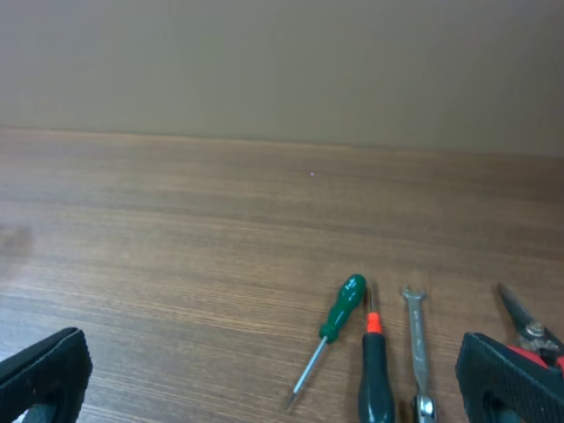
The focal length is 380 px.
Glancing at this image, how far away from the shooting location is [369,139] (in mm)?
605

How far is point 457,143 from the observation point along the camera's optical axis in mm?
586

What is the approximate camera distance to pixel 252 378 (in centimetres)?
27.4

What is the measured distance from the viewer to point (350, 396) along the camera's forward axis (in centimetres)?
26.3

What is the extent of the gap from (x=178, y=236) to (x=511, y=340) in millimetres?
324

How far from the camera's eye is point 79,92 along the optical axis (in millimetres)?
639

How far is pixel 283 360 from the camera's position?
28.7 centimetres

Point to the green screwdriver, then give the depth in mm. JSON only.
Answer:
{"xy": [341, 316], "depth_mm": 311}

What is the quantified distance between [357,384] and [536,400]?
221 millimetres

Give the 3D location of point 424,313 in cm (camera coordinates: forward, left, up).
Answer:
(32.6, -12.1, -8.6)

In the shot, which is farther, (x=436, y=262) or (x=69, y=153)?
(x=69, y=153)

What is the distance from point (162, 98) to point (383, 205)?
39.8cm

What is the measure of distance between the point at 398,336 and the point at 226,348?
137mm

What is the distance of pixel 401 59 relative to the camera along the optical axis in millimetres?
533

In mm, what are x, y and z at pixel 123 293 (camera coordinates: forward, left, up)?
(345, 145, -75)

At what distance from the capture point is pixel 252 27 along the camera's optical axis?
541mm

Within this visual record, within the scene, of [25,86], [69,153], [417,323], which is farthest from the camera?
[25,86]

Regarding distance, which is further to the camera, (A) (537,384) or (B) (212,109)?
(B) (212,109)

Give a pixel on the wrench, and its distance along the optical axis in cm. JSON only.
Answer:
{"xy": [416, 346], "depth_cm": 29.5}
